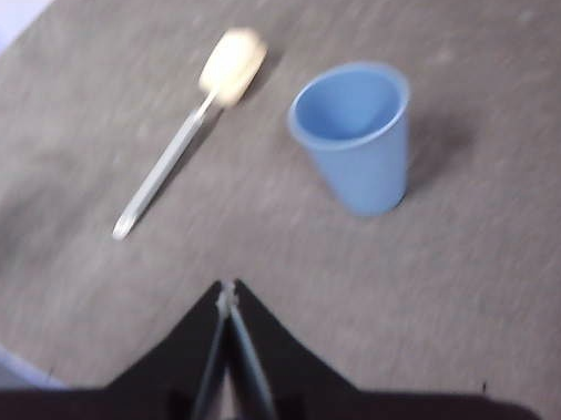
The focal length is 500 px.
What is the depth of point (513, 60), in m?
0.461
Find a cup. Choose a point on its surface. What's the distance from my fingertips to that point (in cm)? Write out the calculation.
Where the fingertips would meet: pixel (227, 293), depth ≈ 13.4 cm
Cup: pixel (348, 115), depth ≈ 40.6 cm
Ahead = object depth - fingertip depth = 40.6 - 13.4 = 27.2 cm
Right of the fingertips ≈ 9.8 cm
Down from the fingertips ≈ -9.2 cm
Distance = sqrt(ahead^2 + right^2 + down^2) = sqrt(27.2^2 + 9.8^2 + (-9.2)^2) = 30.3 cm
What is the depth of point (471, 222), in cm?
38.5
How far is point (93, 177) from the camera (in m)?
0.591
